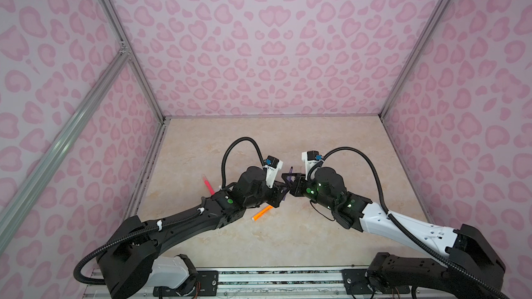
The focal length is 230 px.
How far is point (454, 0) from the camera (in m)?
0.80
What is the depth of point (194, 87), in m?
1.12
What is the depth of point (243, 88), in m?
1.14
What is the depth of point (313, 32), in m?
0.94
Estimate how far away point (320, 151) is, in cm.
72.9
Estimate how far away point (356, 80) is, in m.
1.11
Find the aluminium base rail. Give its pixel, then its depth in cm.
(233, 283), 76.1 cm
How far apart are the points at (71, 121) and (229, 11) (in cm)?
64.2
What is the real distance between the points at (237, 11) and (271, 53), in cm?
21.6
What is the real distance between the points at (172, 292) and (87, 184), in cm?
44.5
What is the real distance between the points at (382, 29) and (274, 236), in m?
0.90
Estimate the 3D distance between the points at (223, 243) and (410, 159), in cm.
90.1
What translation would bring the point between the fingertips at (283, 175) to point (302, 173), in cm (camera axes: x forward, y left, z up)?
-7.5, -5.0, 1.7
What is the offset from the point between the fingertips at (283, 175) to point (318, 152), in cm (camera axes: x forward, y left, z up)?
-6.4, -10.4, 8.1
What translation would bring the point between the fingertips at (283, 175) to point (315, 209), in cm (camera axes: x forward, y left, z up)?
-10.1, -8.7, -8.4
